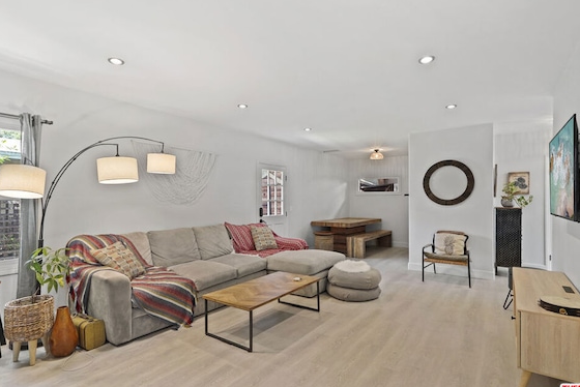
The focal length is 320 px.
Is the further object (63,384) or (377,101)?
(377,101)

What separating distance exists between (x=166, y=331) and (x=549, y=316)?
3.05 m

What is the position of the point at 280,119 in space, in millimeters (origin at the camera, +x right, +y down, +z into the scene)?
(-157, -1111, 4777)

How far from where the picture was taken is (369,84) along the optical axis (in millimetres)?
3375

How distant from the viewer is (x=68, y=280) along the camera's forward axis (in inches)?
120

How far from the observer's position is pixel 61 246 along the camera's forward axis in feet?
10.6

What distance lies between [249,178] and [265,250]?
56.2 inches

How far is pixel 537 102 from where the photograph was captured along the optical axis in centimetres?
405

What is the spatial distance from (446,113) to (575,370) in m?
3.37

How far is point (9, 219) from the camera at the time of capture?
9.57 feet

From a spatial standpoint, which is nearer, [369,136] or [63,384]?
[63,384]

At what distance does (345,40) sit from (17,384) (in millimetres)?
3434

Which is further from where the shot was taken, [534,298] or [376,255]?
[376,255]

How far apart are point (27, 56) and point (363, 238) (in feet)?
20.5

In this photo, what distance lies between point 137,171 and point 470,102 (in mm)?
4120

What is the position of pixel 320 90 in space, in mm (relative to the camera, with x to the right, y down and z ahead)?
(332, -1143, 3555)

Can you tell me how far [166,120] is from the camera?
4.37m

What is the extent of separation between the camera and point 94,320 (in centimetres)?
272

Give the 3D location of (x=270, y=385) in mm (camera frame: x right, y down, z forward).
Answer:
(-136, 1330, 2167)

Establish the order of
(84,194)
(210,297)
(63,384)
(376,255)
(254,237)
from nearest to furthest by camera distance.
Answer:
(63,384), (210,297), (84,194), (254,237), (376,255)

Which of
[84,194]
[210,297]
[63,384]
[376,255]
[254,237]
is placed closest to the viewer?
[63,384]

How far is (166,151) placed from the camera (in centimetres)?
435

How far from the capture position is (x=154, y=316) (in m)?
2.91
